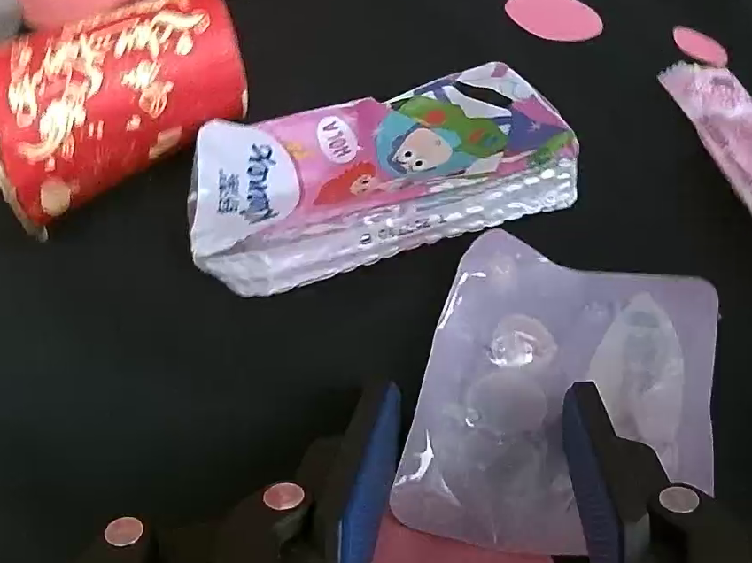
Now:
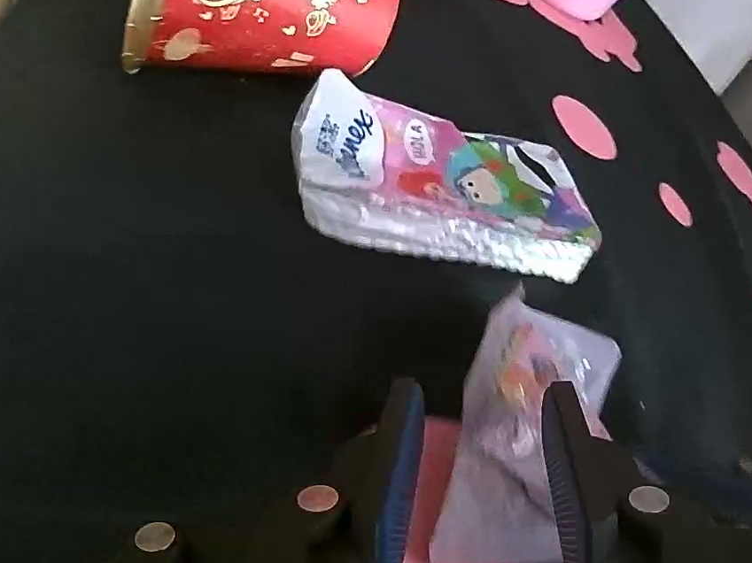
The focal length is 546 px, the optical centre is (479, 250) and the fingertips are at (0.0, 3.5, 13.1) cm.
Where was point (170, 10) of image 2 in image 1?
[17, 181]
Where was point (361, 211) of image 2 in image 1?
[263, 259]
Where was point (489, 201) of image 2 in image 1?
[435, 162]
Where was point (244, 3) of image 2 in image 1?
[73, 133]
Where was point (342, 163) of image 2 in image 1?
[247, 212]
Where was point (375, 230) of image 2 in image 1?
[288, 270]
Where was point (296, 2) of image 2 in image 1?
[119, 97]
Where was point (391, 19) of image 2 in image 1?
[233, 46]
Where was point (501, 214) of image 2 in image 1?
[449, 171]
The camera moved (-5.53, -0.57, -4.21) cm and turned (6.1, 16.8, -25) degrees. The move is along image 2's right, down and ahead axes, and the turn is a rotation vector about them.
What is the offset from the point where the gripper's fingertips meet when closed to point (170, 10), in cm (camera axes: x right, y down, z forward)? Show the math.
Match in image 1: (17, 181)
Lens distortion: too large to triangulate
Estimated depth ~ 11.8 cm
Right of the camera ~ -8.2 cm
Down from the camera ~ -6.4 cm
Offset = (right, down, depth) - fingertips = (-8.2, -6.4, 11.8) - (0.0, 3.5, 13.1) = (-8.2, -9.9, -1.3) cm
If I closed now, would that point be between the fingertips? no
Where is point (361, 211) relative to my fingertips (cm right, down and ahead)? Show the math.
Match in image 1: (263, 259)
Lens distortion: small
With the camera's turn undone = (263, 259) rotated by (-6.1, -16.8, 25) degrees = (60, 175)
Parallax in x = 60 - 361 = -301 px
Pixels from centre = 60 - 479 = -419 px
Depth = (focal length * move right - pixels from centre * move ahead) / parallax = (546 * (-5.53) - (-419) * (-4.21)) / (-301) = (-3019.38 - 1763.99) / (-301) = -4783.37 / (-301) = 15.9 cm
Right of the camera = (x - centre x) * depth / focal length = (361 - 479) * 15.9 / 546 = -3.4 cm
Down from the camera = (y - centre y) * depth / focal length = (211 - 250) * 15.9 / 546 = -1.1 cm
Offset = (right, down, depth) - fingertips = (-3.4, -1.1, 15.9) - (0.0, 3.5, 13.1) = (-3.4, -4.6, 2.8) cm
If I closed now, would that point be between the fingertips? no
